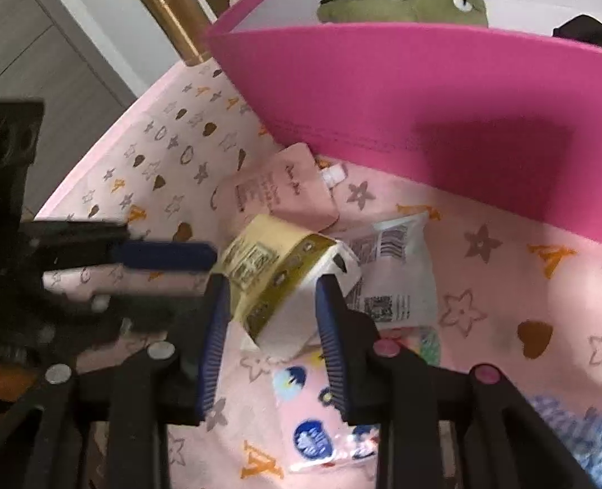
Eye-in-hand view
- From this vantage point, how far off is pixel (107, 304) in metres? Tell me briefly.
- Pixel (107, 304) sits about 0.119 m away.
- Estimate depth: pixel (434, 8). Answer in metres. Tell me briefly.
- Somewhere near 0.186 m.
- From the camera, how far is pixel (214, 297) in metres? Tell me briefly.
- It's about 0.101 m away.
